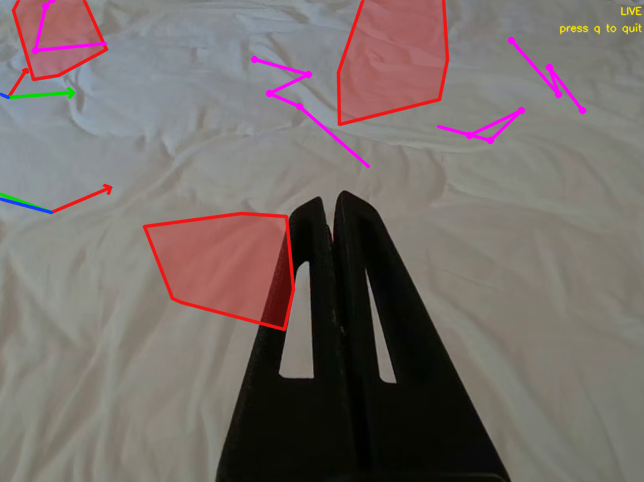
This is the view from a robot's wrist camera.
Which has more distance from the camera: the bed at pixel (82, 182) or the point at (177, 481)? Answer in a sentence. That would be the bed at pixel (82, 182).
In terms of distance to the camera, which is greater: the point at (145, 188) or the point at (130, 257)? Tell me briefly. The point at (145, 188), by depth.
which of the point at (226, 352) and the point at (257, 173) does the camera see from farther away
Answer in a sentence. The point at (257, 173) is the farther one.
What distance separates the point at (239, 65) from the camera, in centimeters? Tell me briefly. 77 cm or so.
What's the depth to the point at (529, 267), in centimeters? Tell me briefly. 50 cm from the camera.
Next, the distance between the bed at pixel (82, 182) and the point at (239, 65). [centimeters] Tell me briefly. Around 31 cm, point to point.
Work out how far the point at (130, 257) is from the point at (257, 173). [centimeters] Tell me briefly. Looks like 17 cm.
